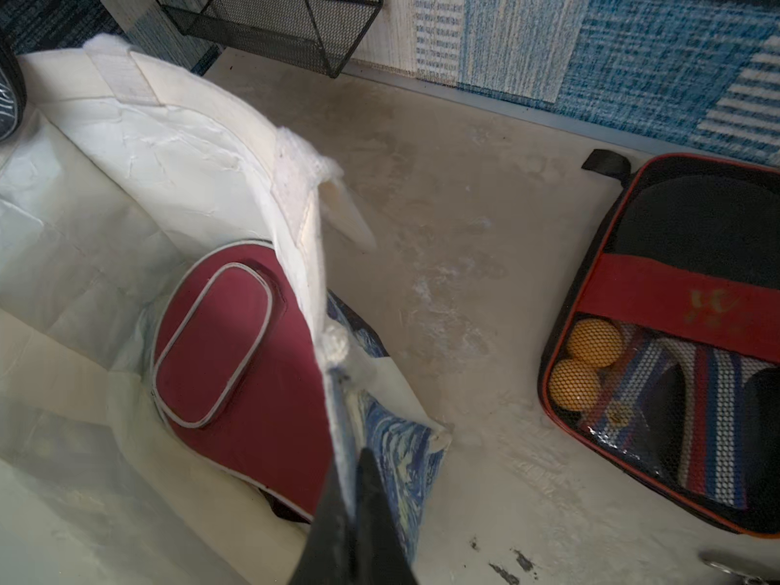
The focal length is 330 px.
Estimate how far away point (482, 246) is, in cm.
37.0
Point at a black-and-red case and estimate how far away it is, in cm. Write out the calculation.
Pixel: (724, 325)
Endpoints: (667, 497), (727, 160)
Size in pixels = √((727 − 667)² + (497 − 160)²) = 342 px
Real size ≈ 28.4 cm
Distance = focal length × real size ÷ size in pixels = 330 × 28.4 ÷ 342 = 27.4 cm
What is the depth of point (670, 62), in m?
0.33
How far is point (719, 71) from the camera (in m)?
0.31
